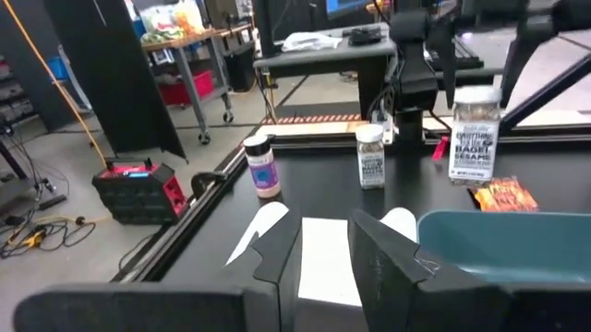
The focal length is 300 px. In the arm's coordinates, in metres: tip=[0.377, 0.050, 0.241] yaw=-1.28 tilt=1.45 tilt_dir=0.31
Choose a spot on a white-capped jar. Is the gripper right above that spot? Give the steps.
White-capped jar: pixel (370, 132)
Spot straight below the gripper: below the image
Error right in the image ~ 0.091 m
Error up in the image ~ 0.381 m
Image right, in the arm's axes = (cos(yaw), sin(yaw)) = (cos(-1.28), sin(-1.28)) = (0.287, -0.958)
Image up, in the arm's axes = (-sin(yaw), cos(yaw)) = (0.958, 0.287)
Move = error right * image right + error up * image up = 0.091 * (0.287, -0.958) + 0.381 * (0.958, 0.287) = (0.391, 0.022) m
Target = tip + move = (0.377, 0.050) + (0.391, 0.022) = (0.768, 0.072) m
Length of the move = sqrt(0.391**2 + 0.022**2) = 0.392 m
Lined up (within 0.02 m)? 0.392 >= 0.02, so no
